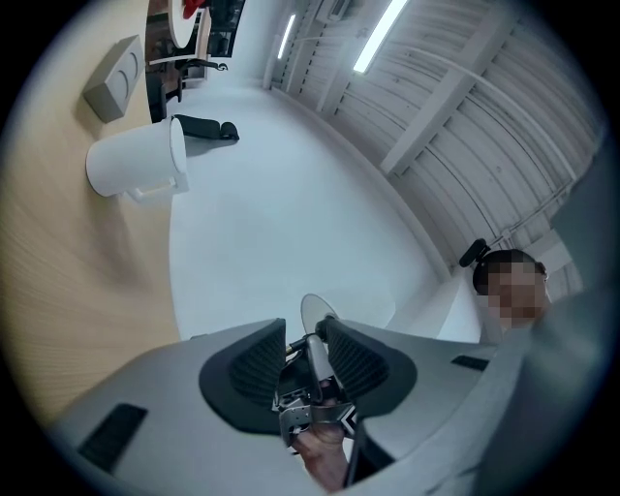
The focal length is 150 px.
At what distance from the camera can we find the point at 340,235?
1.010m

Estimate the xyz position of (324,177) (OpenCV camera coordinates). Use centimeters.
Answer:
(16.0, -64.1, 131.6)

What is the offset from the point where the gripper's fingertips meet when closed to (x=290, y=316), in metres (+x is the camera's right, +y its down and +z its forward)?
(-0.088, 0.280, 0.539)

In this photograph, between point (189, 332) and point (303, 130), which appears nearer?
point (189, 332)

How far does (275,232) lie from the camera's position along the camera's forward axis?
2.818 feet

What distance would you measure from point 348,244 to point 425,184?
57.36 inches

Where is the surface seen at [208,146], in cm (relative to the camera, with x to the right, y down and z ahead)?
(-91.9, -92.5, 107.2)

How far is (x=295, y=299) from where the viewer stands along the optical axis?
0.697 metres

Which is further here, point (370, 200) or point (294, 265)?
point (370, 200)

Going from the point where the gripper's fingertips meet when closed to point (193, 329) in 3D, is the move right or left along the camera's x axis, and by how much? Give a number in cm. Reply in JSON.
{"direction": "left", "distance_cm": 48.9}

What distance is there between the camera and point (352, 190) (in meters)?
1.366

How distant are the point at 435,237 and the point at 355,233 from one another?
105.2 cm

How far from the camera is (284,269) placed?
76.0 cm

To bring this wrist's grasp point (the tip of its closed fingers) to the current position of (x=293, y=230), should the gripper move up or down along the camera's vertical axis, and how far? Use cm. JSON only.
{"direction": "up", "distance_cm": 14.9}

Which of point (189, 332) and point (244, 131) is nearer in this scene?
point (189, 332)

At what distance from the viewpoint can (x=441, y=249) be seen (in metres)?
1.235

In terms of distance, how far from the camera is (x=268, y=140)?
1388 mm

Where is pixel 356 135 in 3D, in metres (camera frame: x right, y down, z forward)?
(0.817, -1.845, 2.055)

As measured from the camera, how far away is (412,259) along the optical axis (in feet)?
3.828

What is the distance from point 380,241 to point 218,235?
1148 millimetres

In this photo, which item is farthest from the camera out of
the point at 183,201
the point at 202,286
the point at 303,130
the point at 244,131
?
the point at 303,130

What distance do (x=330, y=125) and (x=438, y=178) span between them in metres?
1.734

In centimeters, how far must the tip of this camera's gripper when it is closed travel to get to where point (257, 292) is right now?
62.3

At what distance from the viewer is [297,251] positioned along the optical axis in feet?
2.762

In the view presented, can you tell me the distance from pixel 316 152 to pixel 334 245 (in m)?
1.243

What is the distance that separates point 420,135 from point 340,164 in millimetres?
960

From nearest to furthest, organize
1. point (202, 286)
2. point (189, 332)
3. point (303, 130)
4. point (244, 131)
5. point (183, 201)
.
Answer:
point (189, 332), point (202, 286), point (183, 201), point (244, 131), point (303, 130)
